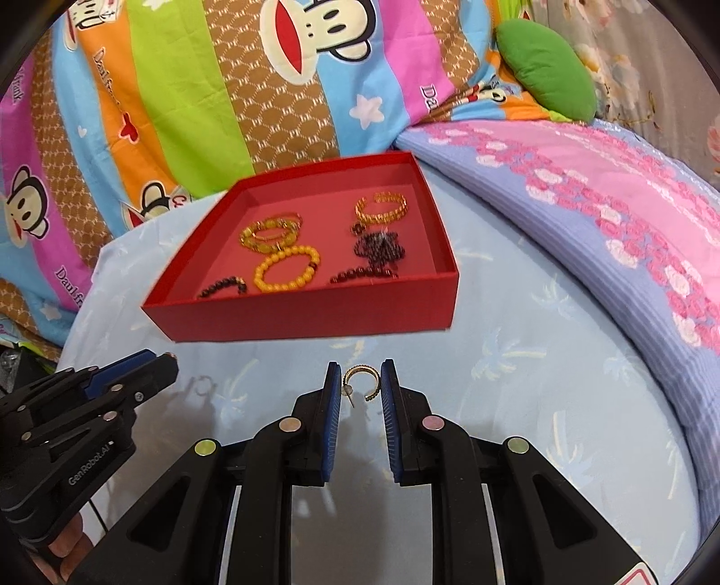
Let me know the depth of the surface at (475, 263).
A) 8.8 inches
B) 4.4 inches
Answer: A
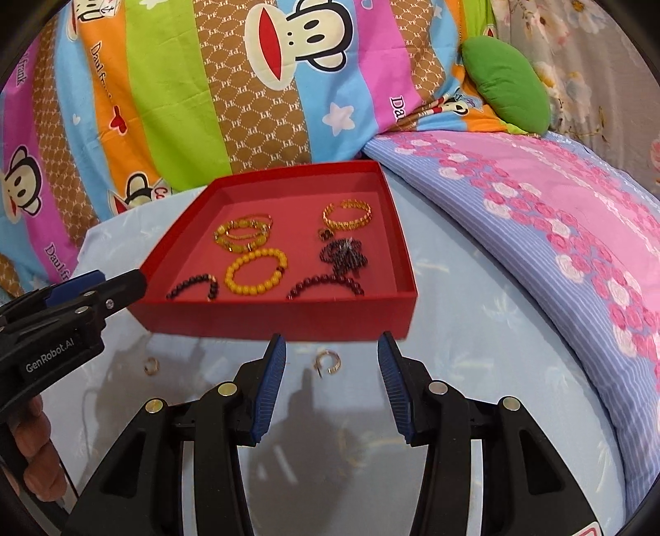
Let me know the depth of the surface at (397, 193).
A) 6.7 inches
B) 26.7 inches
C) 53.5 inches
D) 13.4 inches
Answer: D
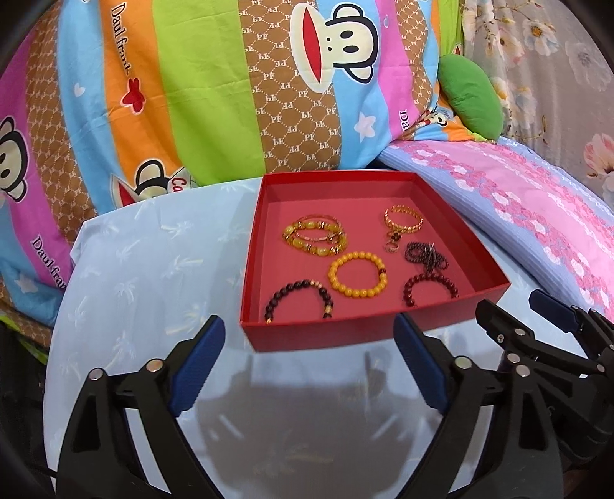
Let me know the depth of the surface at (485, 161).
A) 26.2 inches
B) 17.1 inches
C) 40.1 inches
D) 11.2 inches
Answer: B
